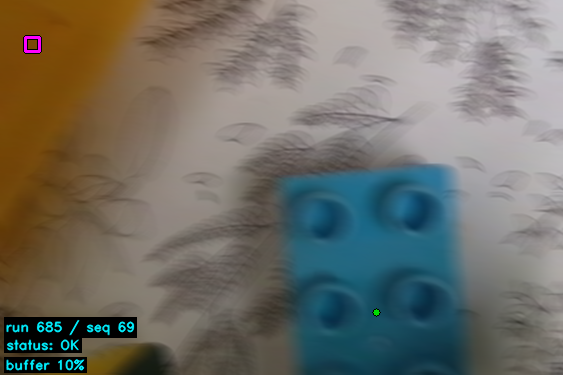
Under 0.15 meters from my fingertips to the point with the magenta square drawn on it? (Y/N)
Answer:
Y.
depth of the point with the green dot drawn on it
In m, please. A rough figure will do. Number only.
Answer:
0.09
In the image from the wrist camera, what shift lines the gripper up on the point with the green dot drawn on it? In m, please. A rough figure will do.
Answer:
right 0.00, up 0.01
